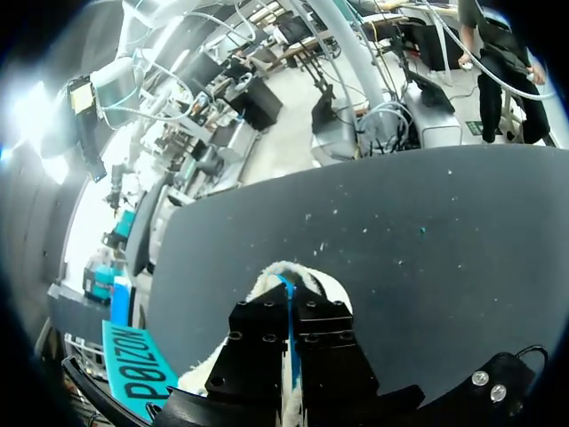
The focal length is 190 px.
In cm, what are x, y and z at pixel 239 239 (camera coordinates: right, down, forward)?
(-7.1, 2.9, 25.9)

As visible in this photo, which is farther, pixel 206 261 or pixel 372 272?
pixel 206 261

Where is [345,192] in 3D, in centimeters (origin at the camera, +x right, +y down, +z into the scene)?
(5.8, -2.8, 18.9)

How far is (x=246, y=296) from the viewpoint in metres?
0.21

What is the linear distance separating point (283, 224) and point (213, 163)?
2148 millimetres

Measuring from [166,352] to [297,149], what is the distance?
1.56m

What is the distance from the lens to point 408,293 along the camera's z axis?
0.383ft

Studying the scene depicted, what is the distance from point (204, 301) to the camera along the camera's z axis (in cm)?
25.5

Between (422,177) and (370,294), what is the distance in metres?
0.12

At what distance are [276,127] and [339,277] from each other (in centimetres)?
204.5

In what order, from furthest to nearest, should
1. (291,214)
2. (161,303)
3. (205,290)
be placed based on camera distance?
(161,303) > (205,290) > (291,214)

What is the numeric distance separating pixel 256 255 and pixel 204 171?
2.23m

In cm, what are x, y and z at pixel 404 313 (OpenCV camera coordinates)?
(8.7, 7.2, 11.2)

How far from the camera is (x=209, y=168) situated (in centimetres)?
203.8

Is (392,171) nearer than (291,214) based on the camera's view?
Yes

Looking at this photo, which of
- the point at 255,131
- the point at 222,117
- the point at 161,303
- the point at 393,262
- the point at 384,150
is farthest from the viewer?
the point at 222,117

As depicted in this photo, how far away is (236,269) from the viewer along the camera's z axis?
0.24 metres

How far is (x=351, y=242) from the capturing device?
0.16 metres

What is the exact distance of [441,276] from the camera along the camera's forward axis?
4.13 inches

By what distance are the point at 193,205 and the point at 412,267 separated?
46.6cm

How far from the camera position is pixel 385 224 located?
15.1 centimetres

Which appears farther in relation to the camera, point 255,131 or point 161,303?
point 255,131

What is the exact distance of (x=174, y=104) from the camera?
142.0 cm
